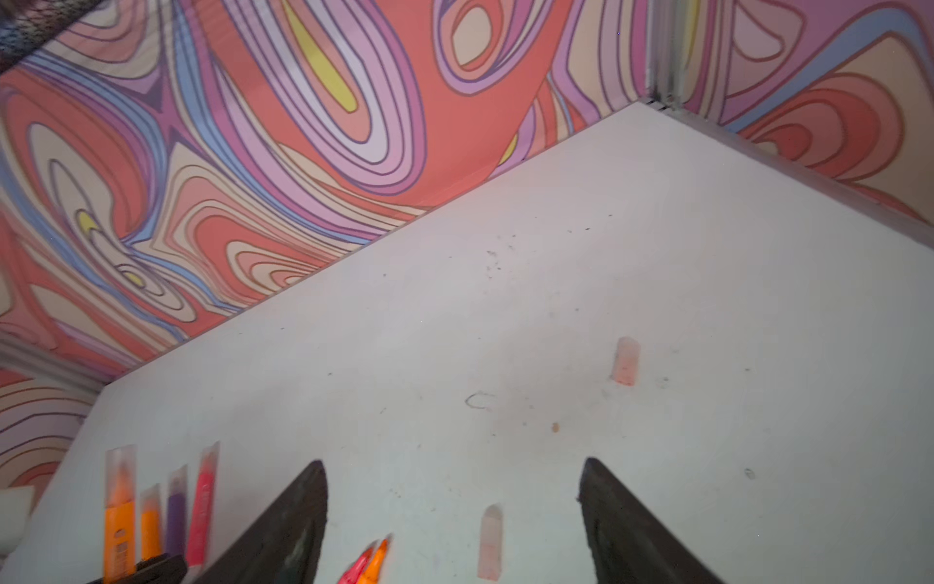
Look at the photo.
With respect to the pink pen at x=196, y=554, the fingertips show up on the right side of the frame.
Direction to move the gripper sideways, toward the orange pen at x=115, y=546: left.
